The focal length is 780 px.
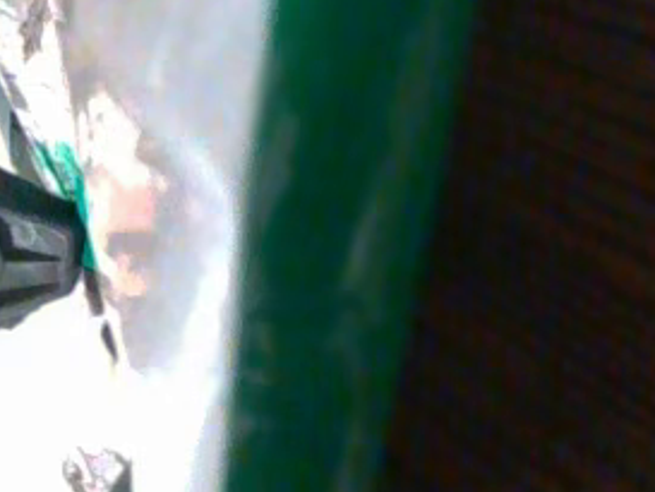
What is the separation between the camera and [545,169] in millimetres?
63

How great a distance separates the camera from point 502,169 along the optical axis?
6.7cm

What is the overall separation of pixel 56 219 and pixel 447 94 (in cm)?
8.0

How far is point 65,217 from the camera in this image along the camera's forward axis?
0.127m

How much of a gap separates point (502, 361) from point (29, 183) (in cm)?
8.7

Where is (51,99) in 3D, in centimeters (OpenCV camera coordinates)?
(-4.0, -2.1, 10.9)

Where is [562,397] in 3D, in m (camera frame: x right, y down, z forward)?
(0.020, 0.013, 0.071)

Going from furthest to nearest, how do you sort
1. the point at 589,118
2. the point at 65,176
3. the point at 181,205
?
the point at 65,176 > the point at 181,205 > the point at 589,118

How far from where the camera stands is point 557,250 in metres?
0.066

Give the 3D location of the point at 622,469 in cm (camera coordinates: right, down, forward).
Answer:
(2.4, 1.8, 6.9)

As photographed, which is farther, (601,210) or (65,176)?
(65,176)

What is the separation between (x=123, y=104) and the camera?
0.093 metres

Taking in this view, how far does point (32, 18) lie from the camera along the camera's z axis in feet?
0.331

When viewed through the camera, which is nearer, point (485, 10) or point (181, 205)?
point (485, 10)

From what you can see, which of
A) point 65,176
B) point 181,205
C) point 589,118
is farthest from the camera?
point 65,176

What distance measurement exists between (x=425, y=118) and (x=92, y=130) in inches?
1.94

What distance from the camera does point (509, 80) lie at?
0.206 feet

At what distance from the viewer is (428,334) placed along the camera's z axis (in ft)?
0.264

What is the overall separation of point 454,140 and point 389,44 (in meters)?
0.011

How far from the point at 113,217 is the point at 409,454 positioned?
0.046 metres

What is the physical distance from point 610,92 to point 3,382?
21.3cm

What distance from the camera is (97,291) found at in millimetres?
137
